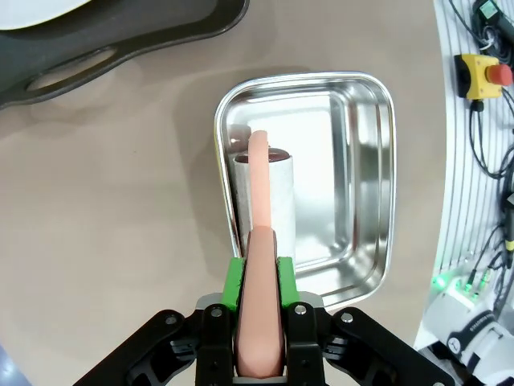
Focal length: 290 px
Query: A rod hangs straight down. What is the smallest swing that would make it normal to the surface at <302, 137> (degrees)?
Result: 1°
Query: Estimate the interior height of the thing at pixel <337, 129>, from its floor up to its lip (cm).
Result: 5.6 centimeters
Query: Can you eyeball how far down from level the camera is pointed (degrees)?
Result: 70°
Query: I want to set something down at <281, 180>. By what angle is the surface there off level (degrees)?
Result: 20°
